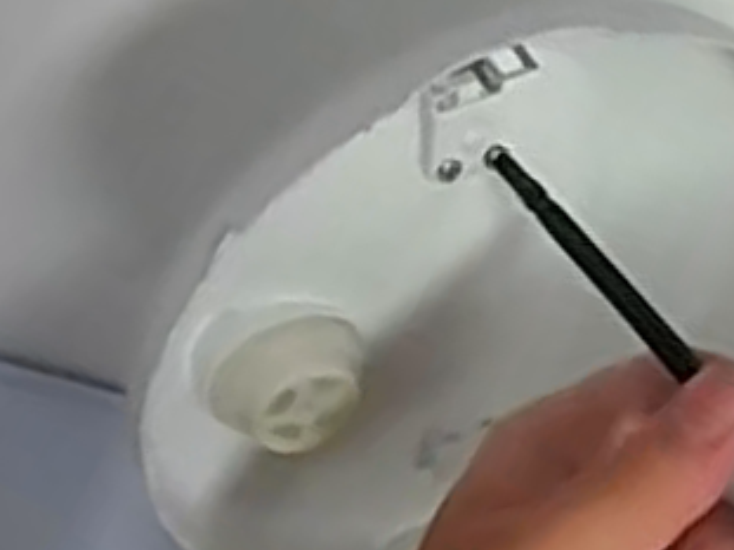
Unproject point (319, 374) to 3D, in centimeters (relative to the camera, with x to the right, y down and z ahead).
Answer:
(-1.3, 2.7, 41.8)

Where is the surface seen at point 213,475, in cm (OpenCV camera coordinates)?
(-4.6, 6.0, 46.1)

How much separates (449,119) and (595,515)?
0.376ft

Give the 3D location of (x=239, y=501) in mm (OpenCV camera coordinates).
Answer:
(-39, 70, 476)

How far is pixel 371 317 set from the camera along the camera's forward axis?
17.08 inches

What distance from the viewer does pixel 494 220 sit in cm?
42.3

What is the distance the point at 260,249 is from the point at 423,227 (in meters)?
0.044

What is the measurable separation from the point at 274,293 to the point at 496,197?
6.5 cm

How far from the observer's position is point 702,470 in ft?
1.050

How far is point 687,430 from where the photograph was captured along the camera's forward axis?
32.4cm

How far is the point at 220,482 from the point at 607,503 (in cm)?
16.9

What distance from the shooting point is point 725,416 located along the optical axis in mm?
319

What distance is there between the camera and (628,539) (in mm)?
326

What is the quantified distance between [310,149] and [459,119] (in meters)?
0.055

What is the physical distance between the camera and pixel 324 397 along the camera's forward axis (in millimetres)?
422

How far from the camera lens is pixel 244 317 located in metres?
0.429

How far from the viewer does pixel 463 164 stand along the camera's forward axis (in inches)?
15.91

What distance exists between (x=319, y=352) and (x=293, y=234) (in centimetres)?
3.3
